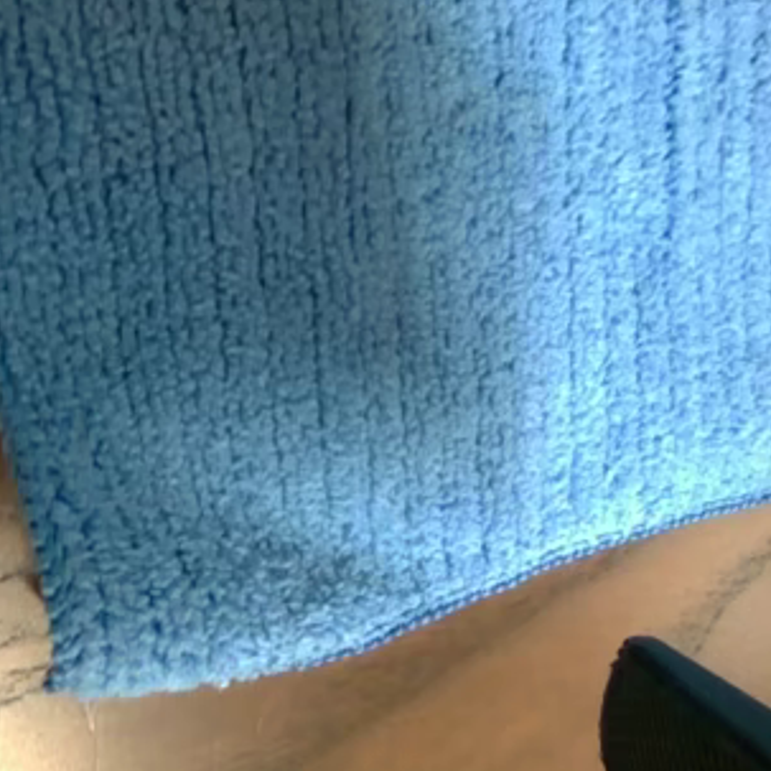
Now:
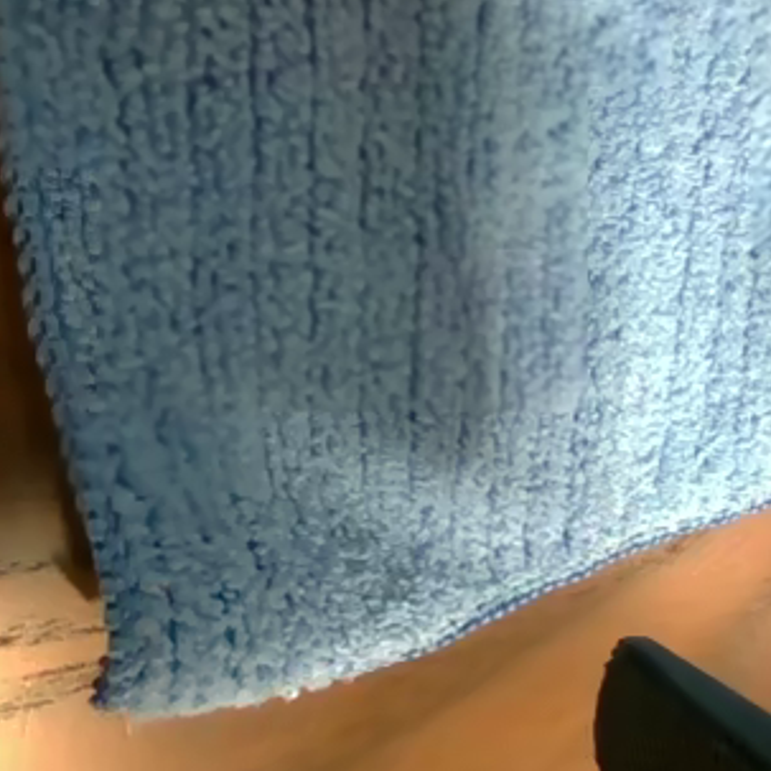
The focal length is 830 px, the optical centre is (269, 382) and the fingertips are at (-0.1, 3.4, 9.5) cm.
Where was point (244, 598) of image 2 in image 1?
[168, 595]
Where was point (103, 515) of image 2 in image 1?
[43, 524]
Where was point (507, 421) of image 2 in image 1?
[412, 445]
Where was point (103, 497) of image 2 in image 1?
[43, 510]
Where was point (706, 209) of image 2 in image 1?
[583, 255]
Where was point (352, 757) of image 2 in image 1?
[302, 758]
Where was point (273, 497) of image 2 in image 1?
[200, 515]
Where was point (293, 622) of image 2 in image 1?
[215, 617]
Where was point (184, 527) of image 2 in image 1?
[114, 536]
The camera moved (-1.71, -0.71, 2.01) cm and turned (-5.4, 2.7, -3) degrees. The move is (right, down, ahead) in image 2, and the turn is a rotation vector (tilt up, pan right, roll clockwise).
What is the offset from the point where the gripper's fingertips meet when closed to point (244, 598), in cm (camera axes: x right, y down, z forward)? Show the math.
Same point in image 1: (168, 595)
Lens distortion: small
With the camera's turn undone = (168, 595) rotated by (5.4, -2.7, 3) degrees = (121, 508)
Disparity in x = 121 - 244 = -123 px
Pixels from centre = 121 - 269 = -148 px
Depth = (focal length × move right - pixels from centre × move ahead) / disparity = (830 × (-1.71) - (-148) × 2.01) / (-123) = (-1419.3 - (-297.48)) / (-123) = -1121.82 / (-123) = 9.1 cm
Right of the camera = (x - centre x) × depth / focal length = (244 - 269) × 9.1 / 830 = -0.3 cm
Down from the camera = (y - centre y) × depth / focal length = (598 - 382) × 9.1 / 830 = 2.4 cm
From the fingertips = (right, down, depth) - fingertips = (-0.3, 2.4, 9.1) - (-0.1, 3.4, 9.5) = (-0.2, -1.0, -0.4) cm
Would the fingertips close on that exact spot? maybe
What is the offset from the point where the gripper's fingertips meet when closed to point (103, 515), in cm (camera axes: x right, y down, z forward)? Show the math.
Same point in image 1: (43, 524)
Lens distortion: small
With the camera's turn undone = (43, 524) rotated by (5.4, -2.7, 3) degrees = (-2, 433)
Disparity in x = -2 - 103 = -105 px
Pixels from centre = -2 - 269 = -271 px
Depth = (focal length × move right - pixels from centre × move ahead) / disparity = (830 × (-1.71) - (-271) × 2.01) / (-105) = (-1419.3 - (-544.71)) / (-105) = -874.59 / (-105) = 8.3 cm
Right of the camera = (x - centre x) × depth / focal length = (103 - 269) × 8.3 / 830 = -1.7 cm
Down from the camera = (y - centre y) × depth / focal length = (515 - 382) × 8.3 / 830 = 1.3 cm
From the fingertips = (right, down, depth) - fingertips = (-1.7, 1.3, 8.3) - (-0.1, 3.4, 9.5) = (-1.6, -2.1, -1.2) cm
Would the fingertips close on that exact spot? no
